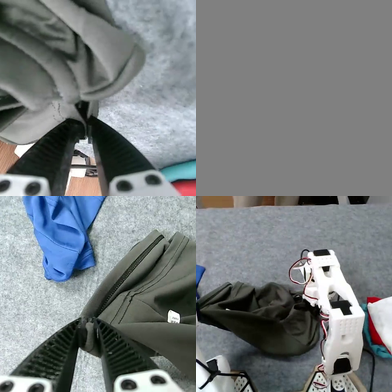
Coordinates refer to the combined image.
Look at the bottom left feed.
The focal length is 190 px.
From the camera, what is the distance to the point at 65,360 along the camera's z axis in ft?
0.295

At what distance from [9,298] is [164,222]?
264 mm

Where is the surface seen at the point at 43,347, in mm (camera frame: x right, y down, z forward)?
(-28, 28, 96)

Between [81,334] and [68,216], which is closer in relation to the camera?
[81,334]

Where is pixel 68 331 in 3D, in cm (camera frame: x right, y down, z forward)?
(-1.8, 2.3, 11.4)

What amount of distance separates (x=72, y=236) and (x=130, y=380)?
215 millimetres

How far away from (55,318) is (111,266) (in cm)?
11.9

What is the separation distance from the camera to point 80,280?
0.928 feet

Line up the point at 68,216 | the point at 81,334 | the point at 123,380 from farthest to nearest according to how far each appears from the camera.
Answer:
the point at 68,216 > the point at 81,334 > the point at 123,380

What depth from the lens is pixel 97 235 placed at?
0.278 metres

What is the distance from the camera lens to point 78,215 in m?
0.264

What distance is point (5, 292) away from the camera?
12.08 inches

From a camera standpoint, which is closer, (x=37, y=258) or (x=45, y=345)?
(x=45, y=345)

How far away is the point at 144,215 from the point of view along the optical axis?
263mm

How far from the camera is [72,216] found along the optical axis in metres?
0.256

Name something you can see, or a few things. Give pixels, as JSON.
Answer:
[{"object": "small white tag", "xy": [172, 317]}, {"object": "dark zipper", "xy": [130, 271]}]

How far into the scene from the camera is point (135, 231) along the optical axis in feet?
0.870

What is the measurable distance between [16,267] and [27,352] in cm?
13.9
